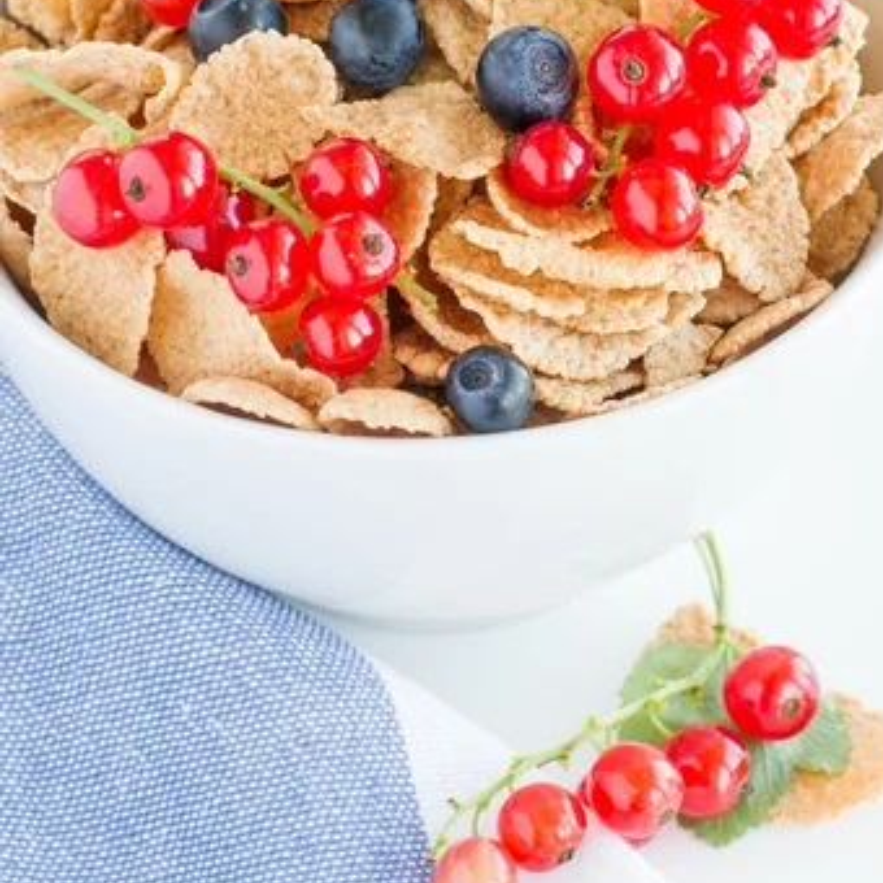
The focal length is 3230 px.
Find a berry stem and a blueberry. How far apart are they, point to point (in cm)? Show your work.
Berry stem: at (609, 720), depth ~ 41.8 cm
Blueberry: at (525, 76), depth ~ 40.6 cm
Difference across the image ~ 8.3 cm
Depth difference = 41.8 - 40.6 = 1.2 cm
Straight-line distance = sqrt(difference across the image**2 + depth difference**2) = sqrt(8.3**2 + 1.2**2) = 8.4 cm
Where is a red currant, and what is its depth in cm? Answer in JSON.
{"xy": [92, 201], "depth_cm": 40.3}
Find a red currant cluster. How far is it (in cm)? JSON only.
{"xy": [627, 783], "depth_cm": 41.1}
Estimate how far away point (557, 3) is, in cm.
42.2
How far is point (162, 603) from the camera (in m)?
0.428
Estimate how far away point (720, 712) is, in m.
0.436
